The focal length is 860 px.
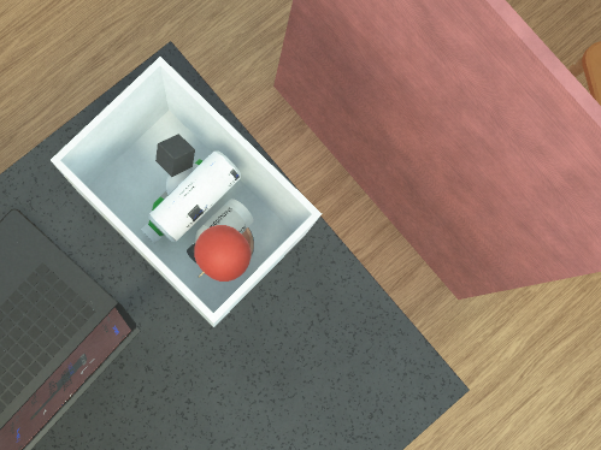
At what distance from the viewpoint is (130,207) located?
4.345 feet

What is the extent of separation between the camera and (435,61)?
4.590ft

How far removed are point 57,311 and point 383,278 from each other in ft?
3.714

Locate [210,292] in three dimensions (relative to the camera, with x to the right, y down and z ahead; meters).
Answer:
(-0.138, 0.104, 1.318)

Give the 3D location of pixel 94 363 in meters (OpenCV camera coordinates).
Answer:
(-0.270, 0.183, 1.120)

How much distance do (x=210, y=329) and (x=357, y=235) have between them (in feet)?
3.281

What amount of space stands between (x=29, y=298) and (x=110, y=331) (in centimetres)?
17.3

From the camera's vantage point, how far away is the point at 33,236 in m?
1.294

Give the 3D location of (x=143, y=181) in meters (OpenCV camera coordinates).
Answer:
(-0.243, -0.068, 1.332)

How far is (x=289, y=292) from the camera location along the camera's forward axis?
1333 mm

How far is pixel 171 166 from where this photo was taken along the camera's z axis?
1.188 m

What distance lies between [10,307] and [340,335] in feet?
1.646

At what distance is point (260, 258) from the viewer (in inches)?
52.48

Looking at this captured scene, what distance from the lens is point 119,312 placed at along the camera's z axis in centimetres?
123.6

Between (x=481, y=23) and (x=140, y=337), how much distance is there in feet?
2.204

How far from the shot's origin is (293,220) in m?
1.270

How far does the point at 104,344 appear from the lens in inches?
45.64
